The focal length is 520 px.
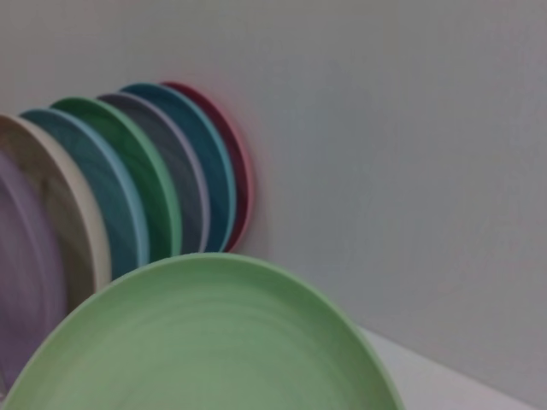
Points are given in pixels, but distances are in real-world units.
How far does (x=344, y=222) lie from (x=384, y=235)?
0.037 m

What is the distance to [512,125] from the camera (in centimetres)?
35.2

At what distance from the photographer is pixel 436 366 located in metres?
0.436

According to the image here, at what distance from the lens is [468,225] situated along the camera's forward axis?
0.390 m

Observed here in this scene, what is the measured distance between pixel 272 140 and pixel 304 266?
12.1 centimetres

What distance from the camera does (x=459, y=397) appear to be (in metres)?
0.407

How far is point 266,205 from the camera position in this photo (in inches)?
19.00

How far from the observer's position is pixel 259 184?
18.88 inches

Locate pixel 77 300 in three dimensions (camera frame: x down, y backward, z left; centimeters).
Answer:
(6.3, -34.9, 13.5)

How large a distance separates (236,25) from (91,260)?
231 millimetres

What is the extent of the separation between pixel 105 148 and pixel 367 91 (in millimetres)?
198

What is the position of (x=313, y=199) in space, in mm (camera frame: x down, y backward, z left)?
(-6, -454, -30)

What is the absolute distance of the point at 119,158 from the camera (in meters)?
0.375

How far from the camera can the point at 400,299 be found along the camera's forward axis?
44.0 cm

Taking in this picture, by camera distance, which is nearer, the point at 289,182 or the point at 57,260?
the point at 57,260

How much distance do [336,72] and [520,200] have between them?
16.5cm

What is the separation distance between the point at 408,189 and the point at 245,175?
143 mm

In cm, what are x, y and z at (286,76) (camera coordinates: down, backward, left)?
(-10.8, -43.0, -0.6)

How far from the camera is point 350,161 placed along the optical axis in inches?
16.68
